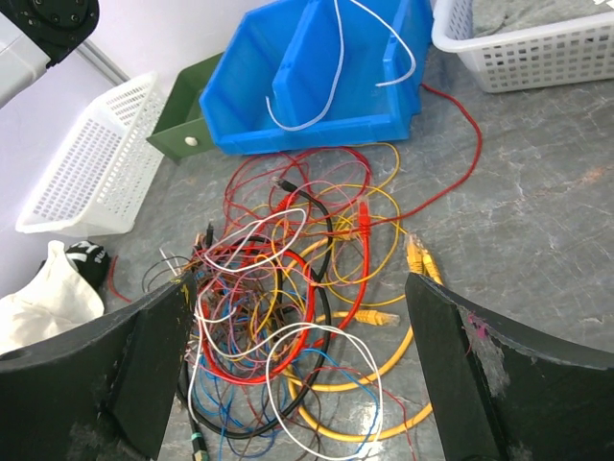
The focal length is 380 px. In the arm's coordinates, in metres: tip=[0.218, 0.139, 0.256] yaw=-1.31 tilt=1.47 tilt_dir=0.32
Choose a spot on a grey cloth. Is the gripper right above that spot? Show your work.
Grey cloth: pixel (495, 16)
Where the gripper would land: (437, 389)
Offset right in the picture ≈ 0.153 m
Offset up in the picture ≈ 0.365 m
Picture right, in the arm's axes = (cos(yaw), sin(yaw)) = (cos(-1.31), sin(-1.31)) = (0.258, -0.966)
Picture up, in the arm's axes = (-sin(yaw), cos(yaw)) = (0.966, 0.258)
Move = offset right × picture right + offset up × picture up = 0.153 × (0.258, -0.966) + 0.365 × (0.966, 0.258) = (0.392, -0.054) m
Goal = tip + move = (0.218, 0.139) + (0.392, -0.054) = (0.610, 0.085) m
Distance to move = √(0.392² + (-0.054)²) = 0.396 m
Lined up (within 0.02 m)? 0.396 ≥ 0.02, so no
